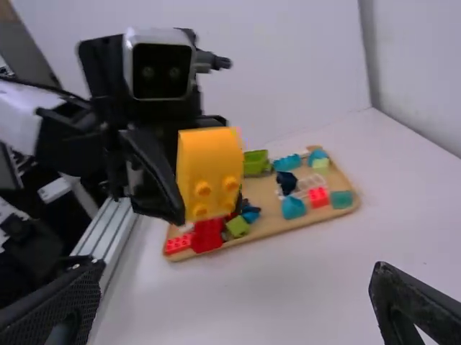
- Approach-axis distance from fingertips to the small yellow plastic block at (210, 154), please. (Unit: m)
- 0.066m
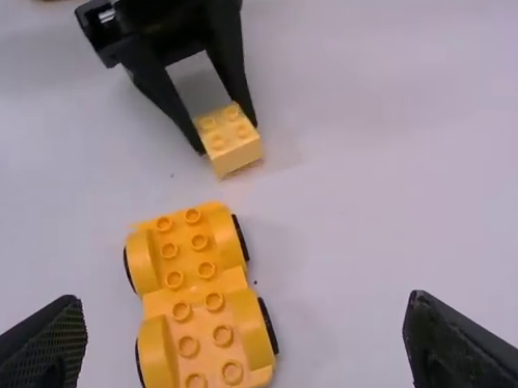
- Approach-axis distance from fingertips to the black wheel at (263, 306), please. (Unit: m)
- 0.072m
